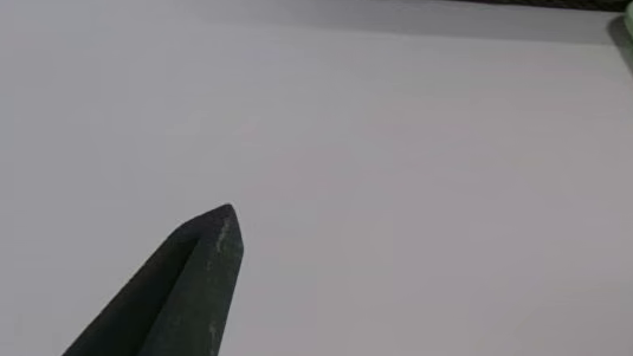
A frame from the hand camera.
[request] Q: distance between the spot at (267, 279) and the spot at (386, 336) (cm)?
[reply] Looks like 5.1 cm.
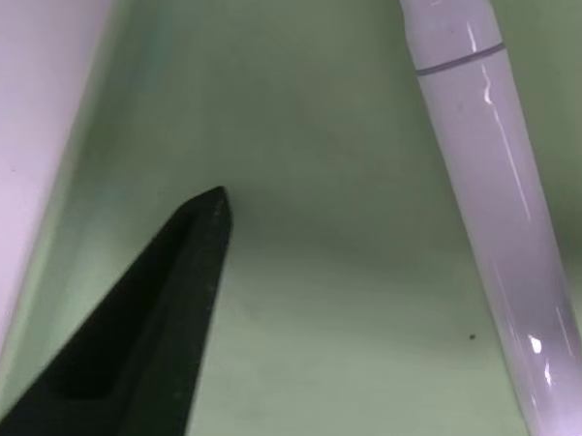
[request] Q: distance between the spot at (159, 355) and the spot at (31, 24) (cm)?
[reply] Looks like 7.9 cm.
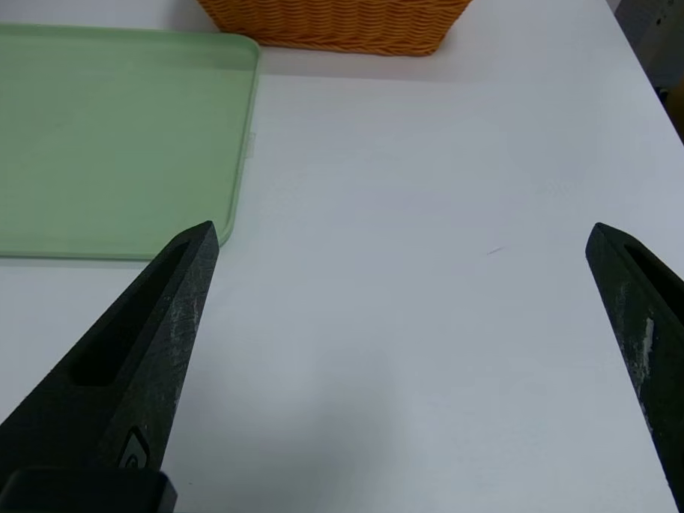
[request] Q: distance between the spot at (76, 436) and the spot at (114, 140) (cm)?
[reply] Looks like 40.0 cm.
